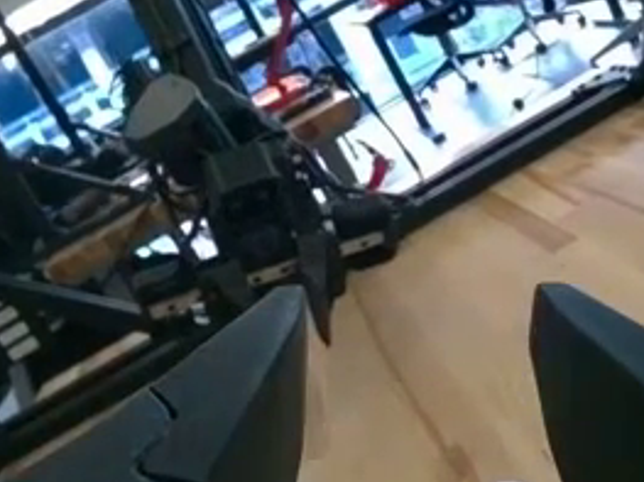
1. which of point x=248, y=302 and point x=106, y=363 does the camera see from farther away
point x=106, y=363
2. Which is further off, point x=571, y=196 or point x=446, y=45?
point x=446, y=45
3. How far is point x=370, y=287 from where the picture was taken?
~71.2 cm
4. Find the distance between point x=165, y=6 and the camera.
~68.0 cm
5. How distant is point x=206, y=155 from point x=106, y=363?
~33.2 cm
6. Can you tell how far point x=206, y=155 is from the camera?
~58.1 cm
